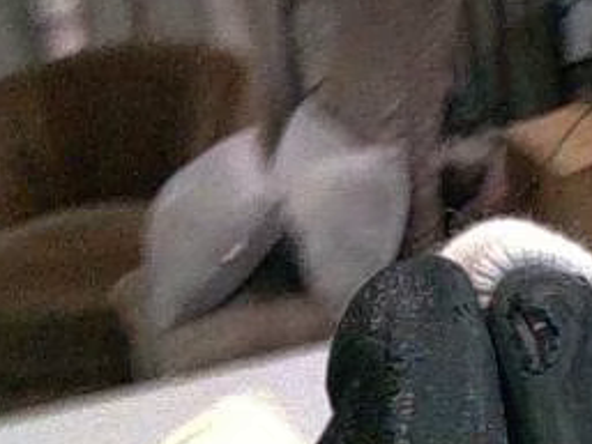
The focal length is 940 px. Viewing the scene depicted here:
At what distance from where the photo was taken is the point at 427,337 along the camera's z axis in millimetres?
76

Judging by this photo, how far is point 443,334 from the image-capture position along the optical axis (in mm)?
76

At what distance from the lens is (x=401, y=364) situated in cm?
7.2

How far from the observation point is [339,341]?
8.3cm

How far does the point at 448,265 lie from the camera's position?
3.55 inches

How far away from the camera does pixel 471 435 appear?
6.6 centimetres

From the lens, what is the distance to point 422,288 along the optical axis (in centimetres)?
8.4

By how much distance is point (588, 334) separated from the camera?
0.248ft
